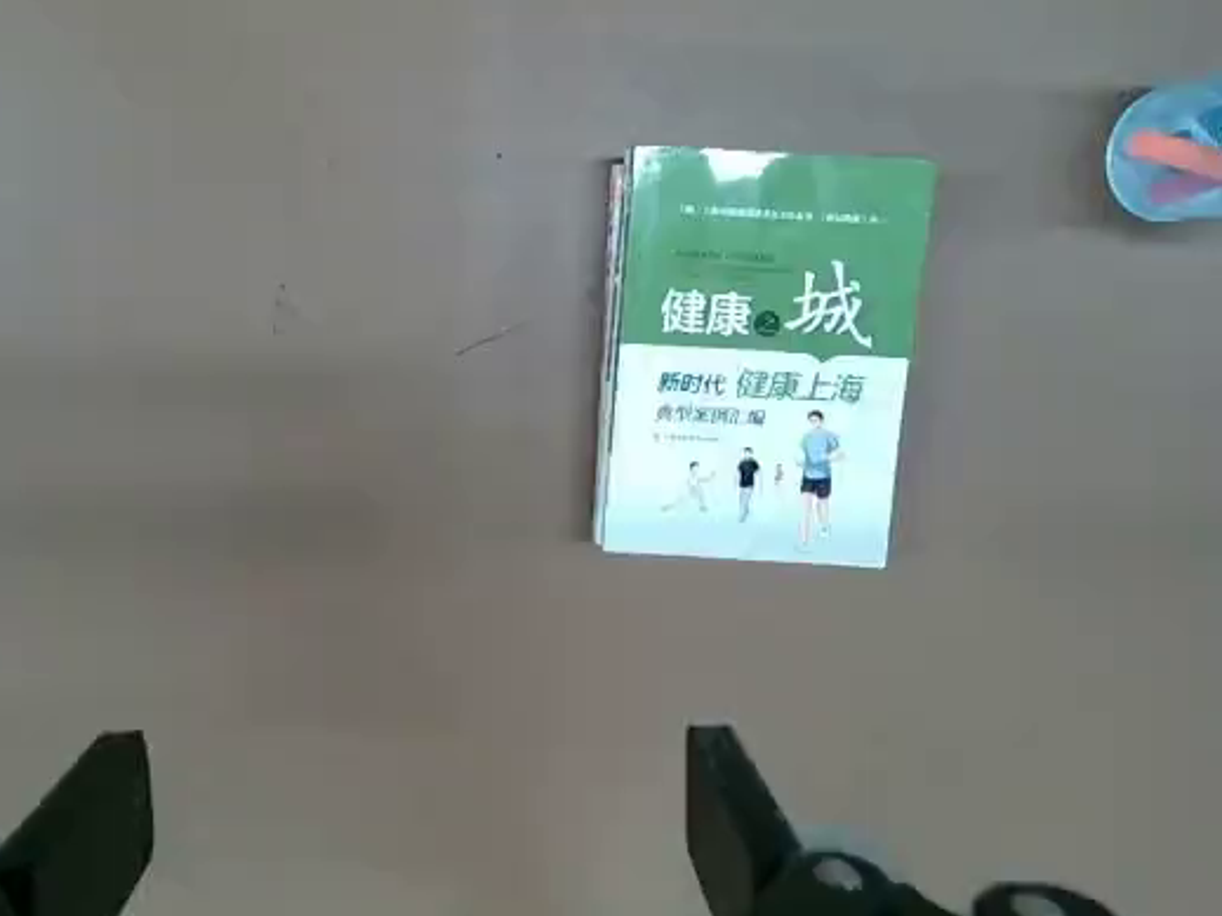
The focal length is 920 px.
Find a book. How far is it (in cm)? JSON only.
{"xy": [764, 274], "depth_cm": 52.6}
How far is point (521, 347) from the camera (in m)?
0.574
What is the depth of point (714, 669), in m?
0.607
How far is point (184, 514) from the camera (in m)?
0.590
